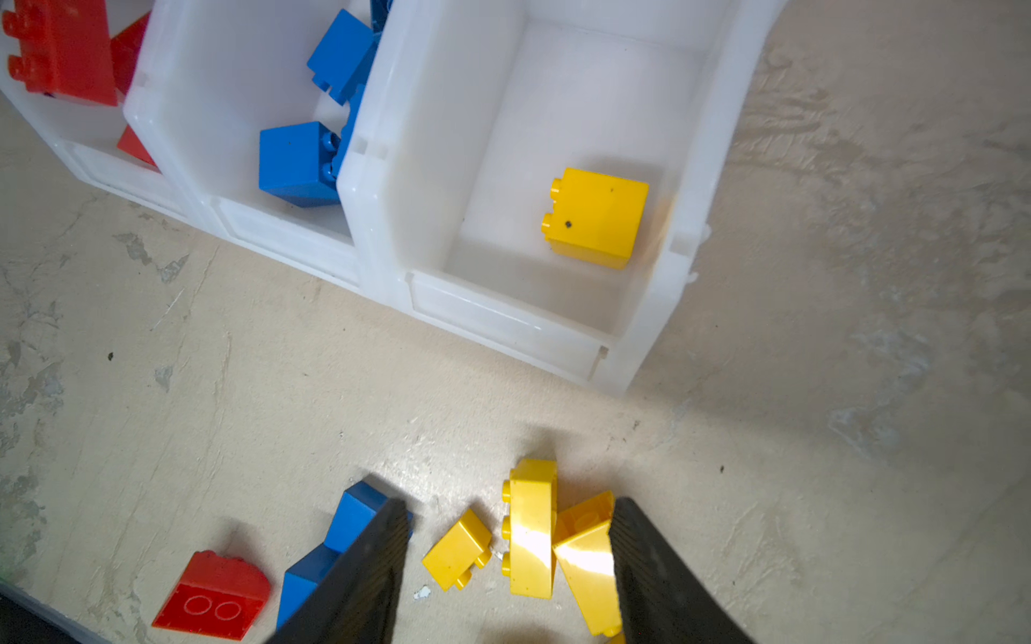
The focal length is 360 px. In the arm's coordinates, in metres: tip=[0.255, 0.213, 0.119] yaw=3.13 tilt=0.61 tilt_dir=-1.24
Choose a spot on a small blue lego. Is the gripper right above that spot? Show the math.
Small blue lego: at (298, 148)
Spot straight below the gripper: (550, 437)
Offset right in the picture ≈ -0.130 m
Offset up in the picture ≈ 0.147 m
Picture right, in the arm's axes = (cos(yaw), sin(yaw)) = (cos(3.13), sin(3.13)) = (-1.000, 0.012)
Picture up, in the arm's axes = (-sin(yaw), cos(yaw)) = (-0.012, -1.000)
Move = offset right × picture right + offset up × picture up = -0.130 × (-1.000, 0.012) + 0.147 × (-0.012, -1.000) = (0.128, -0.149) m
Goal = tip + move = (0.255, 0.213) + (0.128, -0.149) = (0.383, 0.064) m
Distance to move = √(0.128² + (-0.149)²) = 0.196 m
Lined up (within 0.02 m)? 0.196 ≥ 0.02, so no
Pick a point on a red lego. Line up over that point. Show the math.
Red lego: at (220, 595)
Spot straight below the gripper: (550, 437)
Offset right in the picture ≈ -0.193 m
Offset up in the picture ≈ -0.089 m
Picture right, in the arm's axes = (cos(yaw), sin(yaw)) = (cos(3.13), sin(3.13)) = (-1.000, 0.012)
Picture up, in the arm's axes = (-sin(yaw), cos(yaw)) = (-0.012, -1.000)
Move = offset right × picture right + offset up × picture up = -0.193 × (-1.000, 0.012) + (-0.089) × (-0.012, -1.000) = (0.194, 0.087) m
Goal = tip + move = (0.255, 0.213) + (0.194, 0.087) = (0.449, 0.300) m
Distance to move = √(0.194² + 0.087²) = 0.213 m
Lined up already (within 0.02 m)? 0.213 ≥ 0.02, so no
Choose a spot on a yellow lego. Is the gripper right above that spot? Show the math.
Yellow lego: at (592, 226)
Spot straight below the gripper: (550, 437)
Offset right in the picture ≈ 0.025 m
Offset up in the picture ≈ 0.095 m
Picture right, in the arm's axes = (cos(yaw), sin(yaw)) = (cos(3.13), sin(3.13)) = (-1.000, 0.012)
Picture up, in the arm's axes = (-sin(yaw), cos(yaw)) = (-0.012, -1.000)
Move = offset right × picture right + offset up × picture up = 0.025 × (-1.000, 0.012) + 0.095 × (-0.012, -1.000) = (-0.026, -0.095) m
Goal = tip + move = (0.255, 0.213) + (-0.026, -0.095) = (0.229, 0.118) m
Distance to move = √((-0.026)² + (-0.095)²) = 0.098 m
Lined up (within 0.02 m)? 0.098 ≥ 0.02, so no
